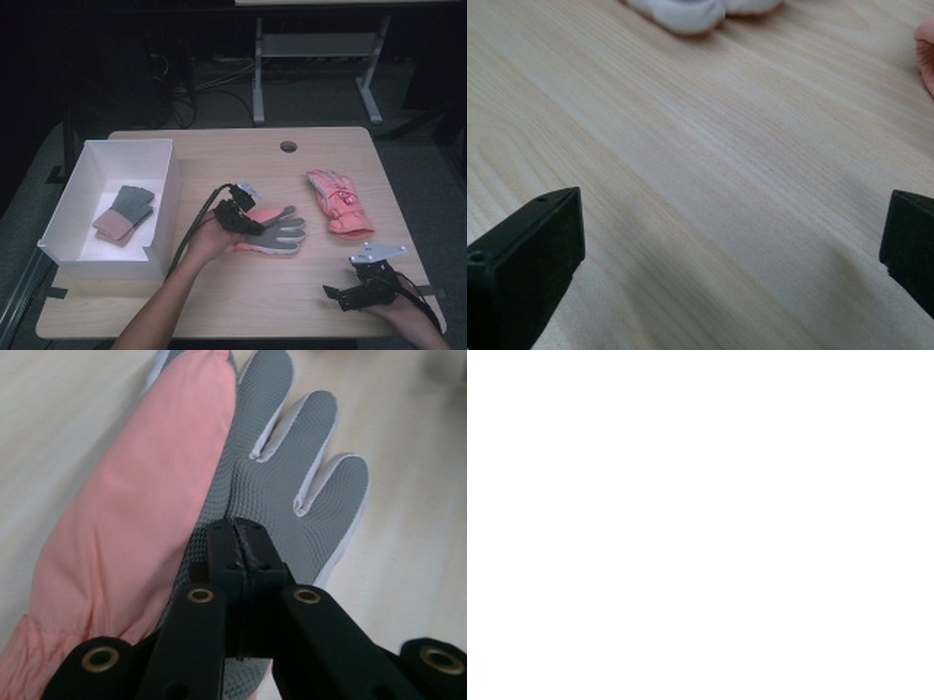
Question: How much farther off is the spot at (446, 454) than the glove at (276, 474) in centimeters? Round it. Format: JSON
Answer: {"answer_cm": 6}

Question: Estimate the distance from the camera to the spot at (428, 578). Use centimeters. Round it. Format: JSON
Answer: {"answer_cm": 17}

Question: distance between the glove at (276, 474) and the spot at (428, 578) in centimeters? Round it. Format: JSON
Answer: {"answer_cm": 10}

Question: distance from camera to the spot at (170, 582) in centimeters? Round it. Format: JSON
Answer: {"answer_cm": 11}

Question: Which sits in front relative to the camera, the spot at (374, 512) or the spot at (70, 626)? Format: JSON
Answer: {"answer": "spot at (70, 626)"}

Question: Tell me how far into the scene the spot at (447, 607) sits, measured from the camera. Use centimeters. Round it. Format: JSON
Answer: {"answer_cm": 17}

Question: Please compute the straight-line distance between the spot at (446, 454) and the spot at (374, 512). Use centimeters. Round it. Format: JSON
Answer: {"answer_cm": 7}

